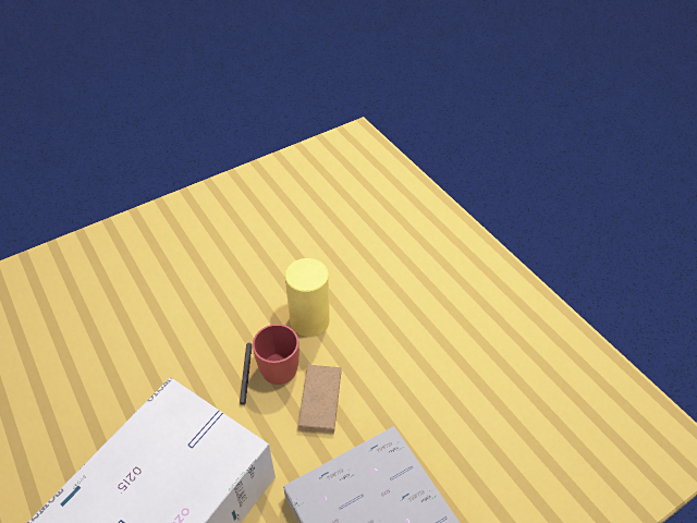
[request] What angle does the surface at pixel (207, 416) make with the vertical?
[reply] 90 degrees
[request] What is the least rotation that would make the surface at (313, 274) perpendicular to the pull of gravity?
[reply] 0 degrees
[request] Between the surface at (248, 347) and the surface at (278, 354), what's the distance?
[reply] 3.4 cm
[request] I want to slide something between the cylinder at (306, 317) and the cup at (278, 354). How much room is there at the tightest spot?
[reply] 2.5 cm
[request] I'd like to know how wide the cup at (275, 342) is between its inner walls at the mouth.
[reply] 4.4 cm
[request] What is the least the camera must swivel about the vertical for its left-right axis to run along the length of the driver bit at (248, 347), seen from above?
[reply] 90 degrees
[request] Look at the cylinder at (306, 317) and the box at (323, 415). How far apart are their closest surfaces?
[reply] 4.2 cm
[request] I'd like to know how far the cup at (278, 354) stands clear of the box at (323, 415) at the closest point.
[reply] 1.0 cm
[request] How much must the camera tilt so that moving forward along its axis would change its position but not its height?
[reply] 49 degrees
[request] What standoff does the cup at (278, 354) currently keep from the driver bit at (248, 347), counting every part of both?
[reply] 1.2 cm
